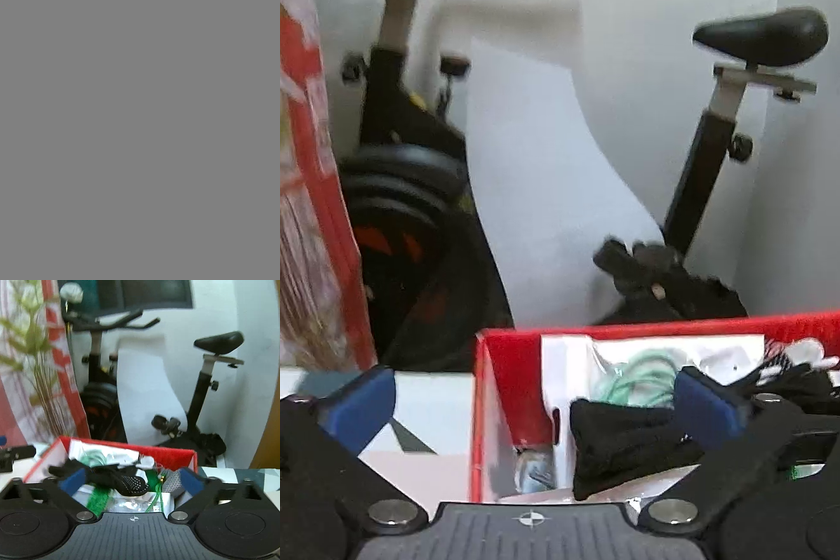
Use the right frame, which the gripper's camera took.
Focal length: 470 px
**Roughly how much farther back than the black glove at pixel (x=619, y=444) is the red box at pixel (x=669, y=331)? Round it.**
8 cm

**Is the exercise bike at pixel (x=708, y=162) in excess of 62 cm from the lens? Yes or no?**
yes

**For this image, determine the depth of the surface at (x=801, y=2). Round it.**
81 cm

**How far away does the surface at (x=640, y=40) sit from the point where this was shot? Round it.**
95 cm

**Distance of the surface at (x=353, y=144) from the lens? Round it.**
77 cm

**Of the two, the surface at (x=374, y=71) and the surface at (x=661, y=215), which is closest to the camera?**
the surface at (x=374, y=71)

